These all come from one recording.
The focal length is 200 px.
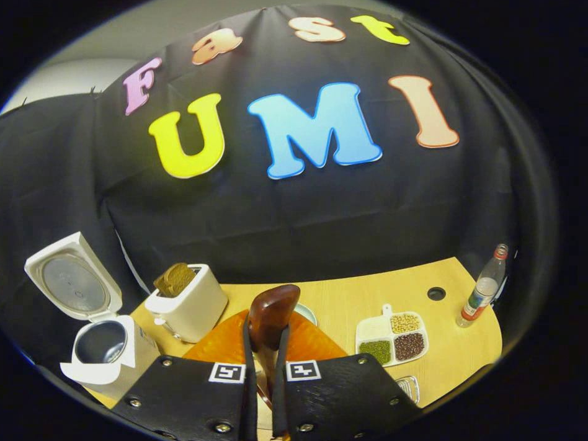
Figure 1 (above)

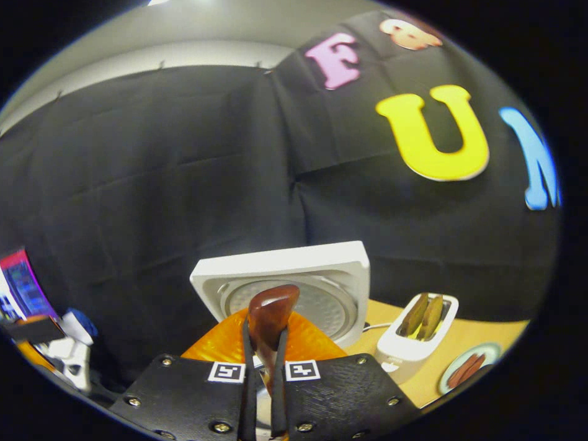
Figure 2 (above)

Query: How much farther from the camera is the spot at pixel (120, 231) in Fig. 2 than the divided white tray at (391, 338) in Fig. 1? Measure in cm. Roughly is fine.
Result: 26 centimeters.
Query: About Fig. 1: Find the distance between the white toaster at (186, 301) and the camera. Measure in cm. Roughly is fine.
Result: 35 centimeters.
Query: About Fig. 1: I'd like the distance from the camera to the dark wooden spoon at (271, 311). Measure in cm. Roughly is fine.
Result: 9 centimeters.
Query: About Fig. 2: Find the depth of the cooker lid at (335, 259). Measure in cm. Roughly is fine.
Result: 19 centimeters.
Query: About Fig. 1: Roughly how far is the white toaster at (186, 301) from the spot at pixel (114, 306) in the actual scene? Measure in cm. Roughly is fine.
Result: 18 centimeters.
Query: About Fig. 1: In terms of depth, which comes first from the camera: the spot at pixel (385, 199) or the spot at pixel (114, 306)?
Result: The spot at pixel (114, 306).
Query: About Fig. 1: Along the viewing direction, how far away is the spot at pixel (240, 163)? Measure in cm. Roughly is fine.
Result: 55 centimeters.
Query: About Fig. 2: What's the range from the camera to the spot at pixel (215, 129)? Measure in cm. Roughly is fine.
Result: 77 centimeters.
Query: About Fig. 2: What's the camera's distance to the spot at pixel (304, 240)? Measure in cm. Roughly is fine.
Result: 93 centimeters.
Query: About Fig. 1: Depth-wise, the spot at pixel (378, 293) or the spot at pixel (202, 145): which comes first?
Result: The spot at pixel (378, 293).
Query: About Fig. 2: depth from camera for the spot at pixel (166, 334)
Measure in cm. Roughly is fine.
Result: 67 centimeters.
